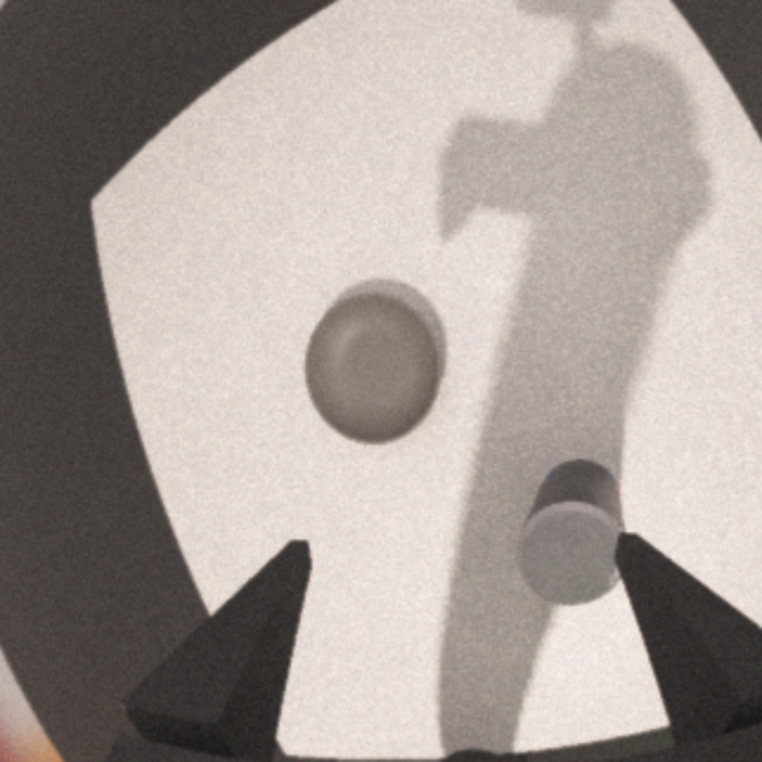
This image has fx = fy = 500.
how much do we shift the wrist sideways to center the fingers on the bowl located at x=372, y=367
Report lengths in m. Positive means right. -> -0.063
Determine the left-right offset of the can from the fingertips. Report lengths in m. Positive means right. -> 0.067
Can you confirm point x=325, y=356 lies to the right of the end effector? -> no
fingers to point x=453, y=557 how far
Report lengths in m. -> 0.268
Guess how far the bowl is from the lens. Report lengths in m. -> 0.419
